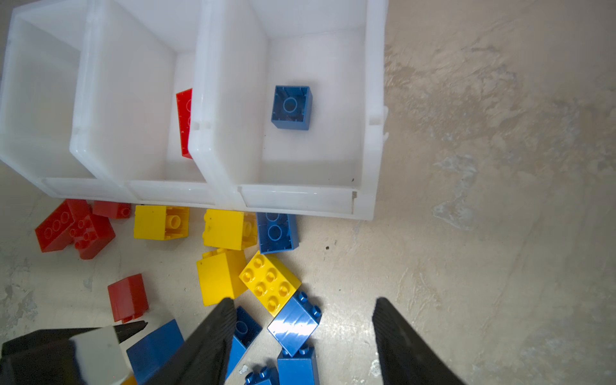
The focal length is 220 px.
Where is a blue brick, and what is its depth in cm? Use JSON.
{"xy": [279, 239], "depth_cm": 20.1}
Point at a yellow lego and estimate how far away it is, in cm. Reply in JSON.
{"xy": [266, 276], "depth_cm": 19.4}
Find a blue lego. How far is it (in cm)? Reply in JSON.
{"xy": [292, 108], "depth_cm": 20.1}
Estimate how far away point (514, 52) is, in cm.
17.9
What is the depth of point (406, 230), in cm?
19.0
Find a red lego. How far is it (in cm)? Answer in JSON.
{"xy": [127, 292], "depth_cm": 24.0}
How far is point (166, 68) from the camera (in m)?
0.249
